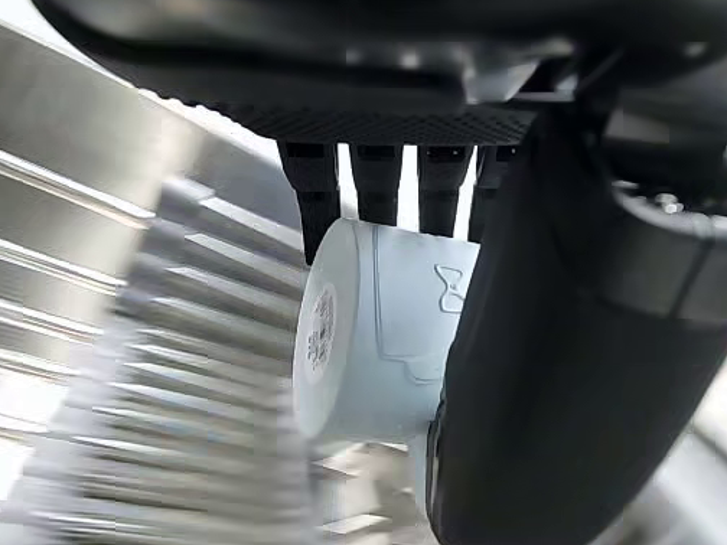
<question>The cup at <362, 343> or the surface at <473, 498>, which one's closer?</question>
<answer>The surface at <473, 498>.</answer>
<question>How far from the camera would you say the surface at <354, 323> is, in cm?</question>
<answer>~9.6 cm.</answer>
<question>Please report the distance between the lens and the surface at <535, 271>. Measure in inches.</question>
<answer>~1.9 in.</answer>
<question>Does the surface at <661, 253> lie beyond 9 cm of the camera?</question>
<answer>No.</answer>
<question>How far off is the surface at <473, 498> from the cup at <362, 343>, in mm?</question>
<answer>~38 mm.</answer>
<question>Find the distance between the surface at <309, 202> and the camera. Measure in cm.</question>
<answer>~14.8 cm.</answer>
